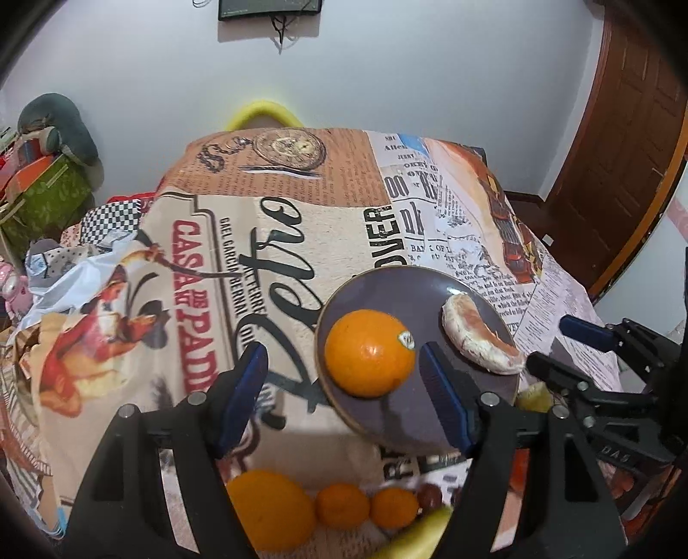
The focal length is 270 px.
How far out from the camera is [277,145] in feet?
1.319

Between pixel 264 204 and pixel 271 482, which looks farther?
pixel 264 204

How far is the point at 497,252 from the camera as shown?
331 millimetres

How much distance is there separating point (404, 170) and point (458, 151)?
16.9cm

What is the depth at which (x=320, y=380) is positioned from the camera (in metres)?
0.202

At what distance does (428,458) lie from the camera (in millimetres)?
166

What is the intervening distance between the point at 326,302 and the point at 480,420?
0.209 metres

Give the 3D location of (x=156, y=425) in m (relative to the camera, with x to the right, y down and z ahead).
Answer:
(-0.060, 0.047, 0.058)

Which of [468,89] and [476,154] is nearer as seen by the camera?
[476,154]

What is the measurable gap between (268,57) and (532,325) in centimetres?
120.9

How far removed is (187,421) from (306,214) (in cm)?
30.5

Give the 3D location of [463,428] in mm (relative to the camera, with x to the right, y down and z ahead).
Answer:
(35, 45, 63)

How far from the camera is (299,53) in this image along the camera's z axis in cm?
78.7

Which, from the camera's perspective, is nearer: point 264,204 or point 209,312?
point 209,312

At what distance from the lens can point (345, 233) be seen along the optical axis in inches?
13.10

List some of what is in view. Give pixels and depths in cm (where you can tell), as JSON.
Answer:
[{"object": "door", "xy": [624, 129]}, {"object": "sticker", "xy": [406, 339], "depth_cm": 17.6}, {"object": "peeled pomelo segment", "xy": [477, 340], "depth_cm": 21.0}, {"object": "dark purple plate", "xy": [387, 288], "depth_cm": 26.3}, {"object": "banana", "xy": [424, 531]}]

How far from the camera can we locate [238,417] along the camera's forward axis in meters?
0.074

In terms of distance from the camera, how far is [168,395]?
159mm
